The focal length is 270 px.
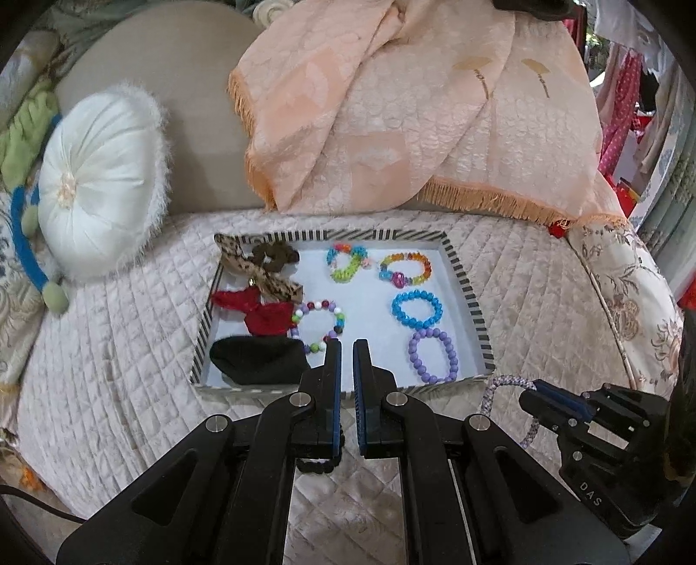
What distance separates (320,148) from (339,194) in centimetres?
8.9

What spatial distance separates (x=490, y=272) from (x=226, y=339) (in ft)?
1.266

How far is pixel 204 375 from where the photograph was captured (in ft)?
0.865

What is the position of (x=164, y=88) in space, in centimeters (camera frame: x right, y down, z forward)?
(-33.4, -36.5, 31.0)

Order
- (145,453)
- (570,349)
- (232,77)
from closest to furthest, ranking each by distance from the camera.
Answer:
1. (145,453)
2. (570,349)
3. (232,77)

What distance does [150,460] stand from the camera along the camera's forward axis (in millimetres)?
195

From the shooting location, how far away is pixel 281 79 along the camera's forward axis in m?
0.323

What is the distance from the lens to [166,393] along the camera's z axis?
0.256 meters

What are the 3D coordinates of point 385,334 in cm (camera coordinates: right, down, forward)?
(4.9, 5.9, 31.6)

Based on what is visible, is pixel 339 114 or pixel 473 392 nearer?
pixel 473 392

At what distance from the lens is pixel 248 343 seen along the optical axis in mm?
257

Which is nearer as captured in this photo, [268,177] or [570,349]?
[570,349]

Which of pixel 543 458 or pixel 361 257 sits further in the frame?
pixel 361 257

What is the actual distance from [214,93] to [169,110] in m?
0.097

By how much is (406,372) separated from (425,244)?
205 mm

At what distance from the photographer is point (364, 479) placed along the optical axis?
210mm

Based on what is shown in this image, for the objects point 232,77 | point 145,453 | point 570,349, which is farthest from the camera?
point 232,77

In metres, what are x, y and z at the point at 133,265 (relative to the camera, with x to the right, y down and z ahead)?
(-0.383, -0.036, 0.377)

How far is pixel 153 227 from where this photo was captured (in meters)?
0.362

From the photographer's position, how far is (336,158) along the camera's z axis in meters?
0.412

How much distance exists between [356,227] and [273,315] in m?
0.221

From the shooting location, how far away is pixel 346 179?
0.429 meters

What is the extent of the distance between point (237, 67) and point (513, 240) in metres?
0.591
